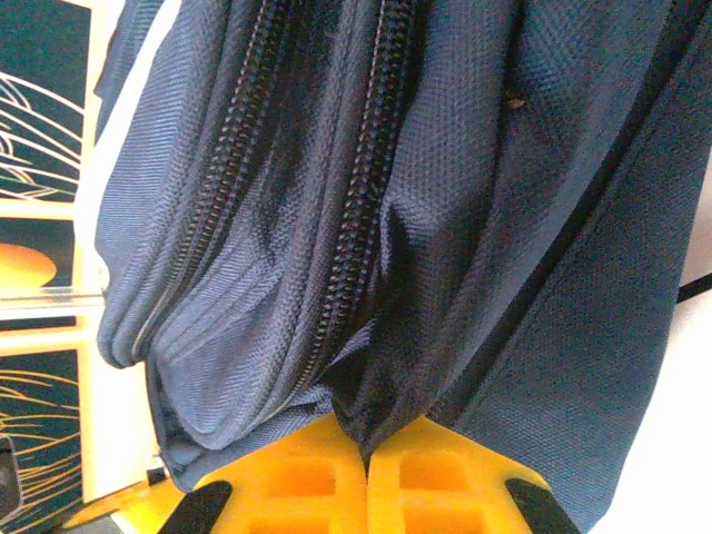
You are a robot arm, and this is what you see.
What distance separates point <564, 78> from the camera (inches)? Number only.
3.0
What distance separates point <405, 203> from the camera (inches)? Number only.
3.0
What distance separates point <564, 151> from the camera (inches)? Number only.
3.1
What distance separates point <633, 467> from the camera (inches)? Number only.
5.4
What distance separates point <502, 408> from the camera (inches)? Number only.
4.5
